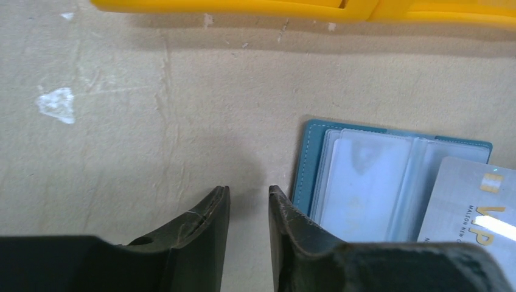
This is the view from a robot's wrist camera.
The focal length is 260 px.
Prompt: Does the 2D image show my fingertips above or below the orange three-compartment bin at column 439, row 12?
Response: Below.

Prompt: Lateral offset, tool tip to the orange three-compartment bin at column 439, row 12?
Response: Right 97 millimetres.

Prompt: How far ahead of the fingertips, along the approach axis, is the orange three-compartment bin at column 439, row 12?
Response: 56 millimetres.

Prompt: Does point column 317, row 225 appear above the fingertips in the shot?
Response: No.

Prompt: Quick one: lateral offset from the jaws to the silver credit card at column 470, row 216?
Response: Right 139 millimetres.

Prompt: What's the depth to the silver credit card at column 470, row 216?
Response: 163 millimetres.

